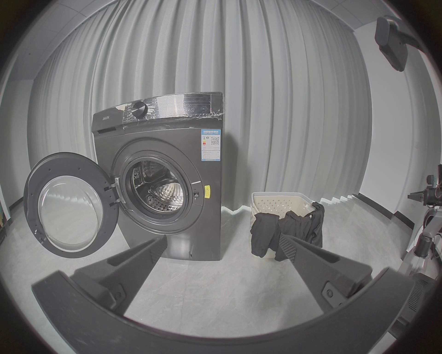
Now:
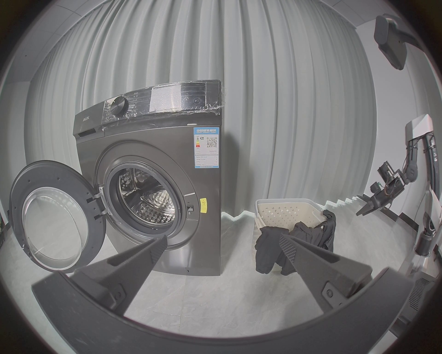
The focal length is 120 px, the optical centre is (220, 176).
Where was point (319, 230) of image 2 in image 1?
[308, 219]
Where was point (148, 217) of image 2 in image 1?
[156, 207]
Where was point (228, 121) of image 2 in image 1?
[229, 122]
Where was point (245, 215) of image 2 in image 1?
[244, 209]
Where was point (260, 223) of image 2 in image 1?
[255, 211]
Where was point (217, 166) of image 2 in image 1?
[219, 159]
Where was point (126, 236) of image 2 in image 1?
[137, 223]
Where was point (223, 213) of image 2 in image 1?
[223, 207]
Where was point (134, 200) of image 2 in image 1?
[142, 192]
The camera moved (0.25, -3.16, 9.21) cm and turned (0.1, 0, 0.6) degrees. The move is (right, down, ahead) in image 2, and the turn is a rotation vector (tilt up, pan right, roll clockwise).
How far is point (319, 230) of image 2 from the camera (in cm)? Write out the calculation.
Match in image 1: (308, 219)
Lens distortion: too large to triangulate
Depth ≈ 41.8 cm
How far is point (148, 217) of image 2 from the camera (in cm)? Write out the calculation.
Match in image 1: (156, 207)
Lens distortion: too large to triangulate
Depth ≈ 52.9 cm
